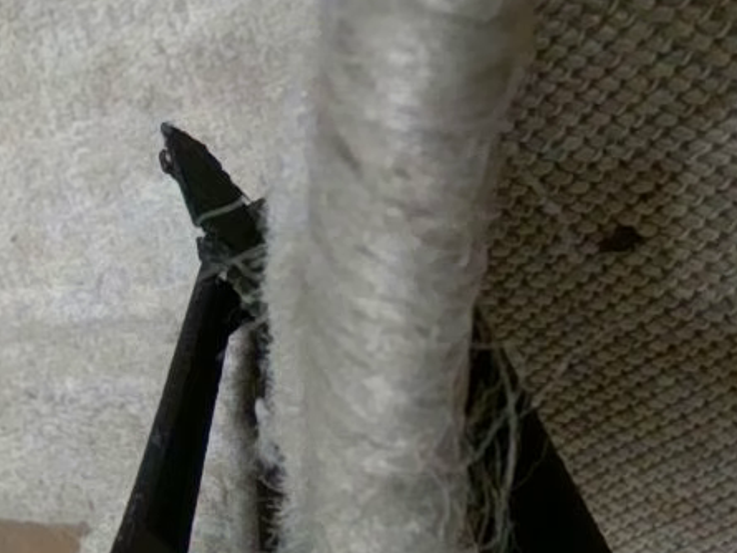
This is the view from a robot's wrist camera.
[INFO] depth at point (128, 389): 0.402 m
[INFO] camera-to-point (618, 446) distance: 0.165 m
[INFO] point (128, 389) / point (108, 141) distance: 0.107 m
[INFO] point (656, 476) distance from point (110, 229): 0.237 m
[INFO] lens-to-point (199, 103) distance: 0.320 m
